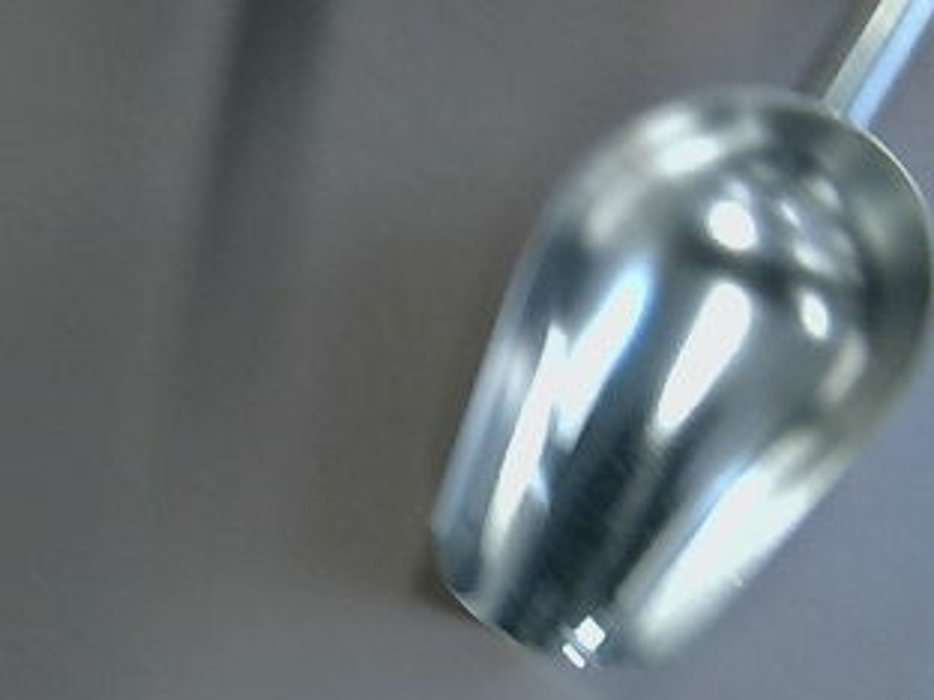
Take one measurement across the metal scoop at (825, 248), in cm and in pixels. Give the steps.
Actual span ≈ 8.4 cm
Edges: (636, 122), (927, 317)
Span in pixels = √((927 − 636)² + (317 − 122)²) = 350 px
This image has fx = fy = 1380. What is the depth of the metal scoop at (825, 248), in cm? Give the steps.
Depth = focal length × actual span / span in pixels = 1380 × 8.4 / 350 = 33.1 cm
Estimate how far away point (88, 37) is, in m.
0.368
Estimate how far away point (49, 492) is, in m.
0.355
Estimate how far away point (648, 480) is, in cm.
34.2
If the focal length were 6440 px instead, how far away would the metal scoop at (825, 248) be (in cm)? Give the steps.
Depth = focal length × actual span / span in pixels = 6440 × 8.4 / 350 = 154.6 cm
